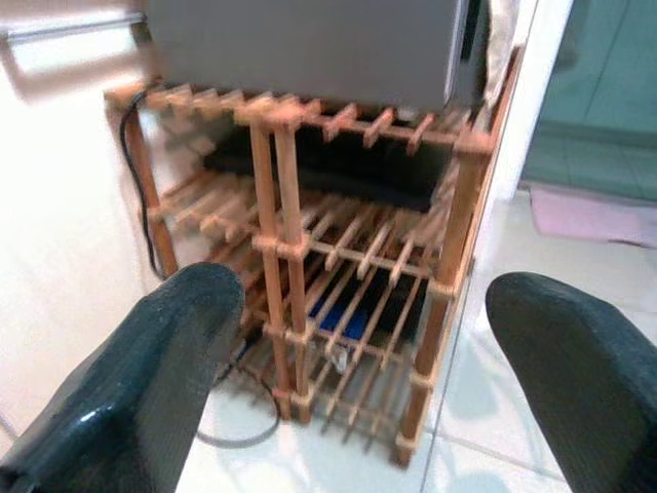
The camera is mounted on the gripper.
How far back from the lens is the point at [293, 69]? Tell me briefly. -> Close to 51.6 centimeters.
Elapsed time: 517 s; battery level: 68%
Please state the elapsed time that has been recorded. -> 517 s
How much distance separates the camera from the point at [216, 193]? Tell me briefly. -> Depth: 70.8 centimeters.
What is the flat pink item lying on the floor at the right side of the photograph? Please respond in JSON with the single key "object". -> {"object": "mat"}
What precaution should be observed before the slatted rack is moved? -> The items resting on it should be removed and the hanging cable cleared first.
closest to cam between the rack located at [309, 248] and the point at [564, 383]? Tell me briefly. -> The point at [564, 383] is nearer.
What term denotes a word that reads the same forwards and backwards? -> A palindrome
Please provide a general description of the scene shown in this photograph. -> A brown slatted rack with several tiers stands on a pale tiled floor beside a white wall, with a large grey object resting on its top. Darker items sit on the tiers below, and a black cable hangs down along the left side. Two dark gripper fingers appear in the lower corners, and a pink mat lies on the floor in the background at the right.
